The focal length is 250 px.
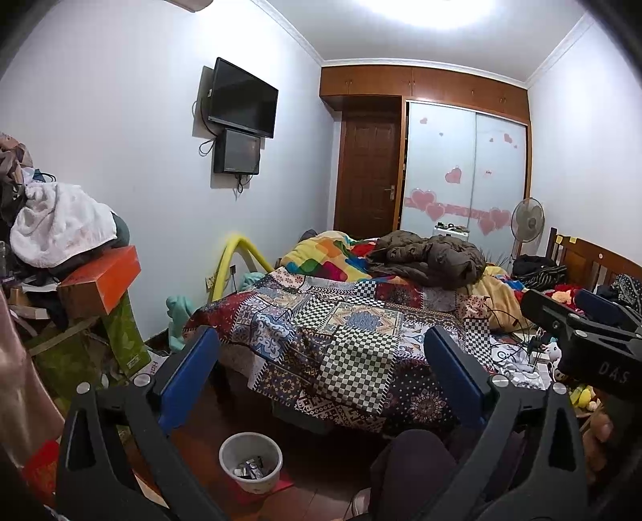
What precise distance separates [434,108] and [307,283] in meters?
2.422

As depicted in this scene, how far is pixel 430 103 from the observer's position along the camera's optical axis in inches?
84.23

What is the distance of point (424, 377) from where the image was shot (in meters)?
0.575

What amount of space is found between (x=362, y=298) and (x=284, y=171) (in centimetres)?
165.5

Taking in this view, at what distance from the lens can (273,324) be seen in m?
0.695

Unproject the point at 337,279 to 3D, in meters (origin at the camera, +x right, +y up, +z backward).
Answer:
(0.074, -0.102, -1.182)

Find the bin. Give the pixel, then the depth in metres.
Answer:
[251, 460], 0.600 metres

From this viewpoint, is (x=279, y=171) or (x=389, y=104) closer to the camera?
(x=279, y=171)

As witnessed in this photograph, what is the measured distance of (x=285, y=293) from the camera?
96.6 cm

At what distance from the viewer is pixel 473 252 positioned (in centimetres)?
107.9

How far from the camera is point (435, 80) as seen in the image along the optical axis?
2018 millimetres

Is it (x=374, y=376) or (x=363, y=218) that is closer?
(x=374, y=376)

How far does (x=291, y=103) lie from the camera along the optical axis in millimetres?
2038

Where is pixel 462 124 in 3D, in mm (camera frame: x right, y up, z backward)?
(1546, 1479, -2087)

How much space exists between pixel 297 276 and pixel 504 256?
2424 mm

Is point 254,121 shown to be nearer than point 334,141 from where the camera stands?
Yes

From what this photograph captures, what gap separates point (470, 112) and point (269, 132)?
85.91 inches

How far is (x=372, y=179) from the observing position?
319.7cm
